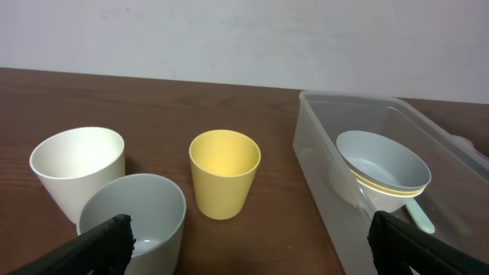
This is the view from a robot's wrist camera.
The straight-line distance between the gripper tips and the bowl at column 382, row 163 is thirty-four centimetres.
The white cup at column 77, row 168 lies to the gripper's left.
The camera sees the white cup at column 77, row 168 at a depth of twenty-seven centimetres.
